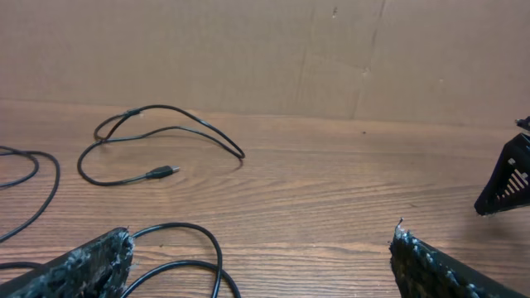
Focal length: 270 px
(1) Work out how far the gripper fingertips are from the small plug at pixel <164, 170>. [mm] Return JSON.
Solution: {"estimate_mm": 325}
